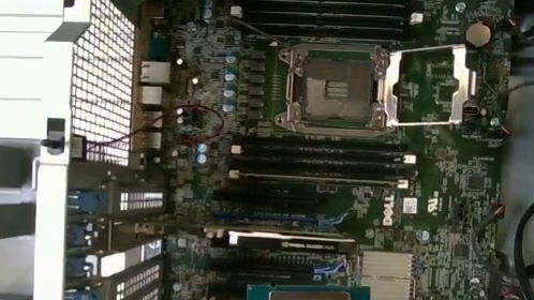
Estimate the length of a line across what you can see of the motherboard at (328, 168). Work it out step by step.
True size ≈ 29.8 cm
Edges: (153, 167), (500, 170)
Size in pixels = √((500 - 153)² + (170 - 167)²) = 347 px
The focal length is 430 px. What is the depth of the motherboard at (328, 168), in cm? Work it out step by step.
Distance from the camera = focal length · true size / size in pixels = 430 · 29.8 / 347 = 36.9 cm
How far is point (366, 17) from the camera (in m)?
0.358
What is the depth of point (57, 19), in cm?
23.5
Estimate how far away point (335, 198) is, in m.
0.367
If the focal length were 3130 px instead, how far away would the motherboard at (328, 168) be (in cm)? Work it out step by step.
Distance from the camera = focal length · true size / size in pixels = 3130 · 29.8 / 347 = 268.8 cm
